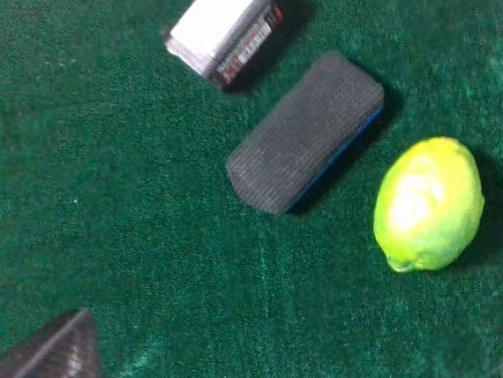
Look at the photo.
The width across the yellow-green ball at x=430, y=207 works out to 0.064 m.
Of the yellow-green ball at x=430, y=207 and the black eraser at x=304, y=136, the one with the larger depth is the black eraser.
